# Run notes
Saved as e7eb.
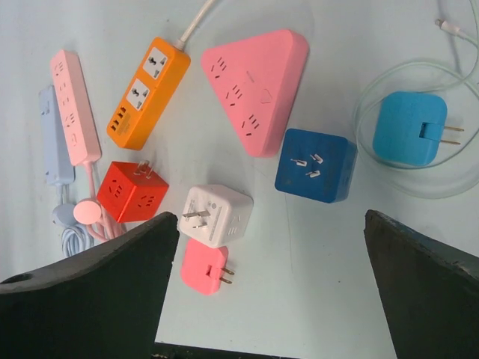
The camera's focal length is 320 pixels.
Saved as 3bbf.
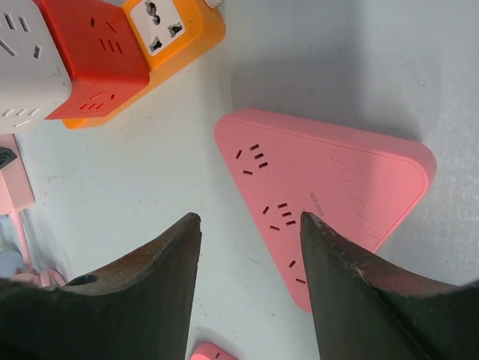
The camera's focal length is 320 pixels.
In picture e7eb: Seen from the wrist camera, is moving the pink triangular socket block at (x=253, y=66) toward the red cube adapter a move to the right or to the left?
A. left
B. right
A.
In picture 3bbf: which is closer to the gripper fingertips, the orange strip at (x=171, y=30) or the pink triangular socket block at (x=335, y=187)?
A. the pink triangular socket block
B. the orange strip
A.
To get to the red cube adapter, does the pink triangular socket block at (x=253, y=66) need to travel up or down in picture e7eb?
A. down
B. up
A.
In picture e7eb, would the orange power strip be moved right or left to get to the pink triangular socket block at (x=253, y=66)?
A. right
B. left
A.
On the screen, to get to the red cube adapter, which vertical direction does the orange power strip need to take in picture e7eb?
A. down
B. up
A.
